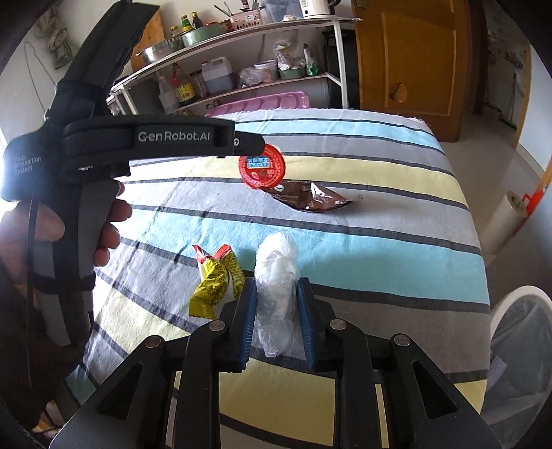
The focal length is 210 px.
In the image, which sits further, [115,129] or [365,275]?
[365,275]

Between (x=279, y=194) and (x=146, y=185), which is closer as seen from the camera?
(x=279, y=194)

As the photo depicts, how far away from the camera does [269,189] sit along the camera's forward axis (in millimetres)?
180

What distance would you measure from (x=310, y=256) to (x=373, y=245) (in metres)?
0.048

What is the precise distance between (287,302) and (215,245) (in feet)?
0.307

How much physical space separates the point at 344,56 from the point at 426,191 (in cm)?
105.4

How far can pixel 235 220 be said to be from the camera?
0.188 m

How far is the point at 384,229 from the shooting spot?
0.496 ft

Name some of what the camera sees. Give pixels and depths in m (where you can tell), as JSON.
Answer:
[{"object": "clear liner", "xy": [521, 342]}, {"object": "brown foil wrapper", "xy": [311, 199], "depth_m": 0.173}, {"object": "striped tablecloth", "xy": [380, 242], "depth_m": 0.145}, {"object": "crumpled clear plastic bag", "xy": [278, 273]}, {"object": "red lid", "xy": [262, 169], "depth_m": 0.194}]

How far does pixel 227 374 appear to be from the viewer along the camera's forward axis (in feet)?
0.361

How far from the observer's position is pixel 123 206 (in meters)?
0.104

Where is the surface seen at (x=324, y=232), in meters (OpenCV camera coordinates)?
(0.038, 0.000, 0.162)

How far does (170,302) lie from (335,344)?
135mm

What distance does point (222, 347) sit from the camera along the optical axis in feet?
0.215

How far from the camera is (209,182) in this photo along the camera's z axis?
23.3 cm

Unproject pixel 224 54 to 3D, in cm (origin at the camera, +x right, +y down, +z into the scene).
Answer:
(-29.0, -102.5, 87.6)

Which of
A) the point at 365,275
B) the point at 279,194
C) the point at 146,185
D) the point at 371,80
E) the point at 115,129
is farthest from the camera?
the point at 371,80

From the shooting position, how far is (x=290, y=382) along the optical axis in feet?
0.334
